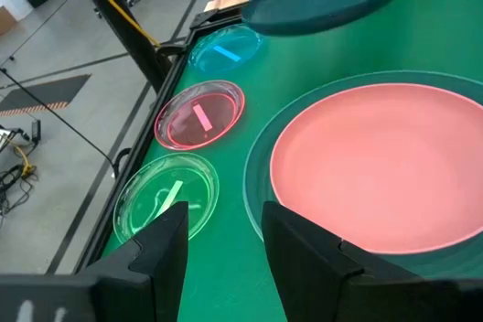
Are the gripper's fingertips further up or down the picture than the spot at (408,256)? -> up
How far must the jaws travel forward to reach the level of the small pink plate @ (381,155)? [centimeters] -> 18.1
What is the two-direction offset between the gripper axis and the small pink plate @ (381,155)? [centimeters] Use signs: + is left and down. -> -16.9, 3.3
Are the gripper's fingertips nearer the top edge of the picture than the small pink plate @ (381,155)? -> no
